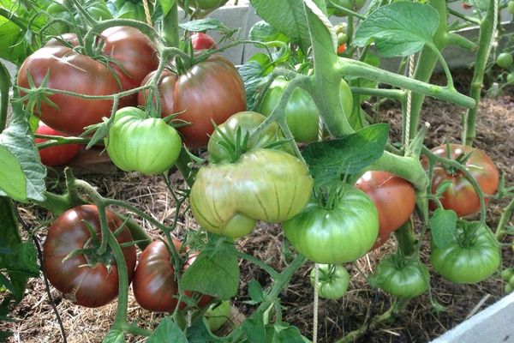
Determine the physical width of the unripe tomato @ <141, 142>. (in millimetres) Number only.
63

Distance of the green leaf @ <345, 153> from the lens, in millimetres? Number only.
742

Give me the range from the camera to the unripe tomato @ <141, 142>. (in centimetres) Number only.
69.6

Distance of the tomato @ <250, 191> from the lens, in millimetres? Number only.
656

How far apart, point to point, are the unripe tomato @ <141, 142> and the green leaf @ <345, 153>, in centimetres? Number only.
18.3

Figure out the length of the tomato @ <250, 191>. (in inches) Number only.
3.9

